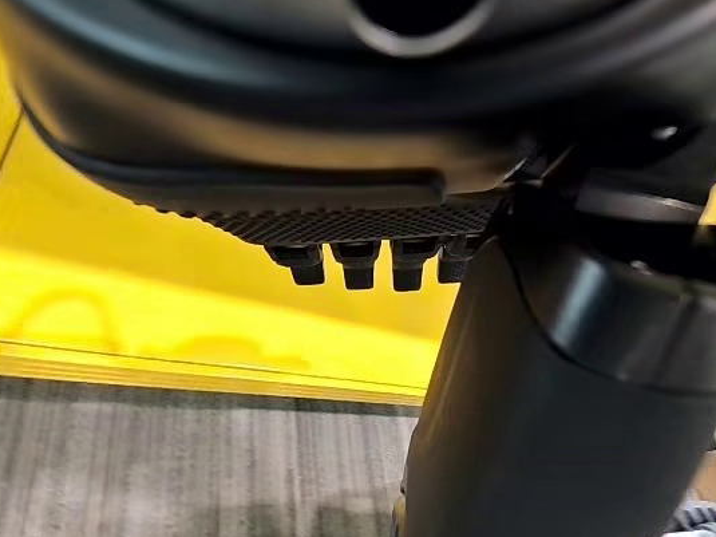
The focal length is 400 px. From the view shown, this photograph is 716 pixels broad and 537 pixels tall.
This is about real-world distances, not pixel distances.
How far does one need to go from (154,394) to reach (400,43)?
1.687ft

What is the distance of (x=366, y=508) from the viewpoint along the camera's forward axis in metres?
0.582

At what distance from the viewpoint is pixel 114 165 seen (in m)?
0.066

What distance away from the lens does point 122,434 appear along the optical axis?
0.443 metres

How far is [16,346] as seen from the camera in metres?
0.312

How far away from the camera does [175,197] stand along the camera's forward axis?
0.071 meters

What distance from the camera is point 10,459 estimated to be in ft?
1.274

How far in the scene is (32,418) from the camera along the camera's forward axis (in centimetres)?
41.0

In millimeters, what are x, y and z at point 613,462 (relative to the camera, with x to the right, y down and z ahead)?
(38, 29, 58)

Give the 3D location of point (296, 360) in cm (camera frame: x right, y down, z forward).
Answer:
(-6.7, 10.0, 44.5)

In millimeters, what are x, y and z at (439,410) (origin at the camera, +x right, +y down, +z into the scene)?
(15, 26, 75)

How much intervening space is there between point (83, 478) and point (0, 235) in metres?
0.244

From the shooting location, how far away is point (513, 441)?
0.202ft

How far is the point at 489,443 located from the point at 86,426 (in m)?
0.487

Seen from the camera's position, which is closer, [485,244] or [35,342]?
[485,244]

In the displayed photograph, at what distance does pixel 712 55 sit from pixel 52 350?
0.398 m

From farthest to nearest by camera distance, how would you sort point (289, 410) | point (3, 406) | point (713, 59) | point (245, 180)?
point (289, 410) > point (3, 406) > point (245, 180) > point (713, 59)

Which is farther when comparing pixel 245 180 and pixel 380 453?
pixel 380 453

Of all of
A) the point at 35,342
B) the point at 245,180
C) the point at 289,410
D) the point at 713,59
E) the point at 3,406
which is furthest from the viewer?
the point at 289,410

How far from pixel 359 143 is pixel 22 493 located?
49.4 centimetres

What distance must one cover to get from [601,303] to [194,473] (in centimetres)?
51.5

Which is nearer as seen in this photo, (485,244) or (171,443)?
(485,244)

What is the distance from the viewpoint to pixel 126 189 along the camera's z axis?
6.9cm
